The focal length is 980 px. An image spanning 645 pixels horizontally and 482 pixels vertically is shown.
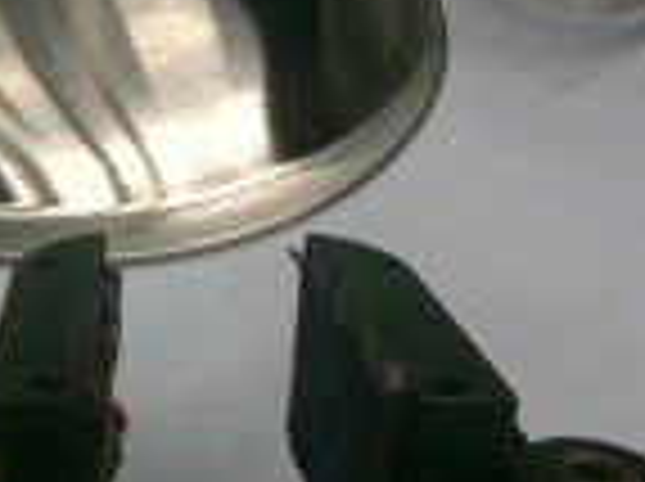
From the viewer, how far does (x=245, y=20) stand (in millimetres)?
193

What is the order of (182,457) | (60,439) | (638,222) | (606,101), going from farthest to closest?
(606,101)
(638,222)
(182,457)
(60,439)

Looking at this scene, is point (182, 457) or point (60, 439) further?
point (182, 457)

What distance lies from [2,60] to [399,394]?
5.20 inches

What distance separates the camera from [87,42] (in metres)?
0.182

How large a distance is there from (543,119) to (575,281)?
0.132ft

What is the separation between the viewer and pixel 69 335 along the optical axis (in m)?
0.078

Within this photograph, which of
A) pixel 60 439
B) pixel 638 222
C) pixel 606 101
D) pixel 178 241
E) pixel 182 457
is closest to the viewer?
pixel 60 439

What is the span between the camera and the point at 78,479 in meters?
0.071

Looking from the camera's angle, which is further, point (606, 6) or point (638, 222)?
point (606, 6)

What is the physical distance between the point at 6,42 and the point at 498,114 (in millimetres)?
93

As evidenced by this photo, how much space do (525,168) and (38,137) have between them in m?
0.086

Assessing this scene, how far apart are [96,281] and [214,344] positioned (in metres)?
0.061

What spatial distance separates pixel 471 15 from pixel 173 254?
9.4 centimetres

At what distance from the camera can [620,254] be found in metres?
0.173

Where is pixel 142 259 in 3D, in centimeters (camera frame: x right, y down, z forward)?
(-2.9, 0.3, 15.6)

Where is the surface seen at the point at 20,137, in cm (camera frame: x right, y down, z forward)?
(-5.3, -1.8, 16.6)

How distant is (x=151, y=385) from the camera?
0.140 meters

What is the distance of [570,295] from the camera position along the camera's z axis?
0.542 ft

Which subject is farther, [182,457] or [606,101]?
[606,101]

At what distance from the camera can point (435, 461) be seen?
7.1cm

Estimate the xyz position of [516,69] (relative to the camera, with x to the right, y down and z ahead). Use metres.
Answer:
(0.036, -0.033, 0.205)

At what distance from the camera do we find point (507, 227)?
0.571 feet
